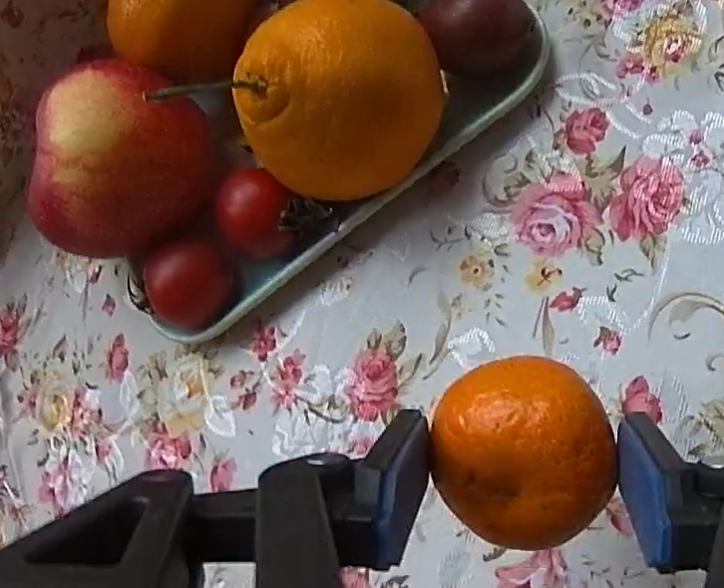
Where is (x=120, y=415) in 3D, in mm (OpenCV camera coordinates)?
(-100, 49, 290)

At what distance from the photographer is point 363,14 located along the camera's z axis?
21.2cm

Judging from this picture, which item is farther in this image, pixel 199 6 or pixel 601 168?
pixel 199 6

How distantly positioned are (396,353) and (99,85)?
137 millimetres

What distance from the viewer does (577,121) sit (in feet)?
0.769

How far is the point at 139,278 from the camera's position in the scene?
0.285m

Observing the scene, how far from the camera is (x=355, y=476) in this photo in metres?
0.102

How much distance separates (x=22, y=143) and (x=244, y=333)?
16.2 centimetres

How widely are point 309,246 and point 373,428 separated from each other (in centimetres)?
6.8

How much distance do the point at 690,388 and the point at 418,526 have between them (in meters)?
0.094

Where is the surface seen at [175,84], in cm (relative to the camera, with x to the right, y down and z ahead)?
(-7.4, -7.8, 27.2)

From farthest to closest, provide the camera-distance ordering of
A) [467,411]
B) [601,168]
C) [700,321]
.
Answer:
[601,168], [700,321], [467,411]

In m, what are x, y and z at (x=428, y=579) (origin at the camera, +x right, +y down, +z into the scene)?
(0.018, 0.089, 0.221)

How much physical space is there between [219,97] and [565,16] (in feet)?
0.469

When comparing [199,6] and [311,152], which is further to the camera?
[199,6]

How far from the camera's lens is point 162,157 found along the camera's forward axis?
0.246 meters

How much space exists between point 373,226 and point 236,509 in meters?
0.176

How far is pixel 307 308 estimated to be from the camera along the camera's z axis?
26.3 centimetres

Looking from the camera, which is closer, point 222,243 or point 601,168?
point 601,168

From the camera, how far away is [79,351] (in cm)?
30.9

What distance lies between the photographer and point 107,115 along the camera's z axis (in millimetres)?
236

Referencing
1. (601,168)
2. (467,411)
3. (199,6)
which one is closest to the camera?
(467,411)

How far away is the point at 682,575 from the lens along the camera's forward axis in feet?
0.620
